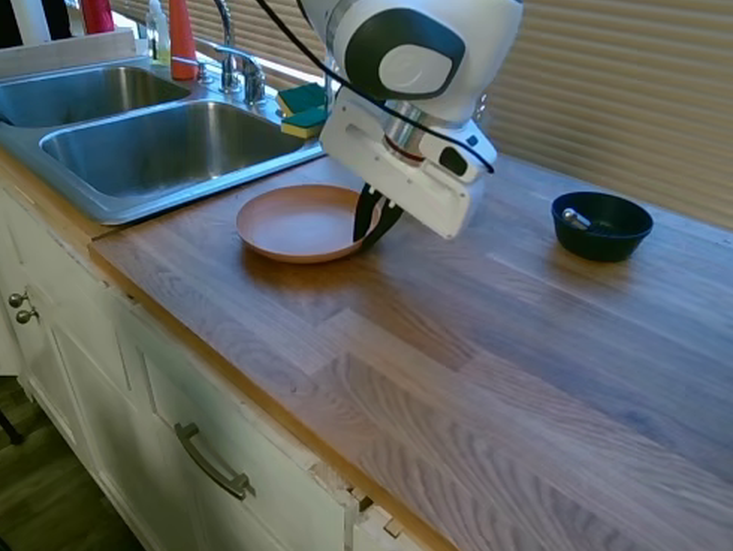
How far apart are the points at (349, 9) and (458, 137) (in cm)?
17.0
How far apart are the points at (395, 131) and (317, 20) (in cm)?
13.1
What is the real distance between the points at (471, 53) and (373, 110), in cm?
14.4
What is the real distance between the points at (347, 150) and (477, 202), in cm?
16.0
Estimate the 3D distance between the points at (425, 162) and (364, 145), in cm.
7.7
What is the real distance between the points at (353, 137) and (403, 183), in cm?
7.7
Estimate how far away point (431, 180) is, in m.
0.630
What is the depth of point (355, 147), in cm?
66.5
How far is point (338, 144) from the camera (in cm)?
67.5
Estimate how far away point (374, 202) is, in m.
0.689
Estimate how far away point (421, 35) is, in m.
0.482
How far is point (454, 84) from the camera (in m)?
0.550
